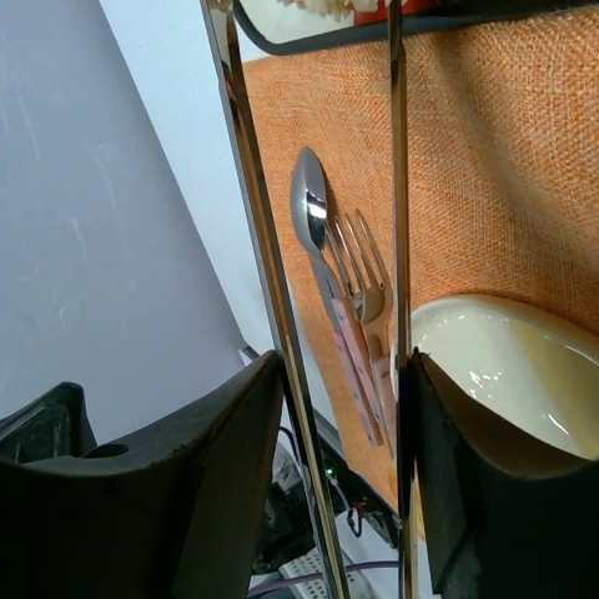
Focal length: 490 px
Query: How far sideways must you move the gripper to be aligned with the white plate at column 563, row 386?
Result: 80 millimetres right
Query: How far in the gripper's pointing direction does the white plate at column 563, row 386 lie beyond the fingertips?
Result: 12 millimetres
